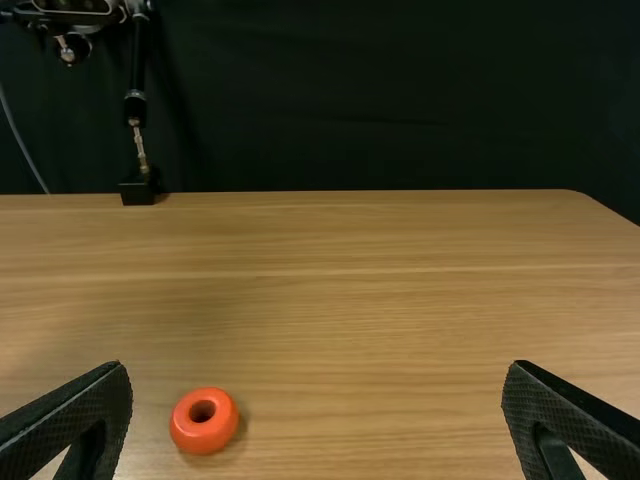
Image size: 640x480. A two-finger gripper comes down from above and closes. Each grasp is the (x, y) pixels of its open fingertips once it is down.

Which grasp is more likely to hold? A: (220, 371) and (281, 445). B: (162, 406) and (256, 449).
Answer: B

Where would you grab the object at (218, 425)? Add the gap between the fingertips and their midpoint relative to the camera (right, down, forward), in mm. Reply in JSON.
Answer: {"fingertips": [[155, 446], [253, 411]], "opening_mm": 65, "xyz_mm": [-71, 124, 256]}

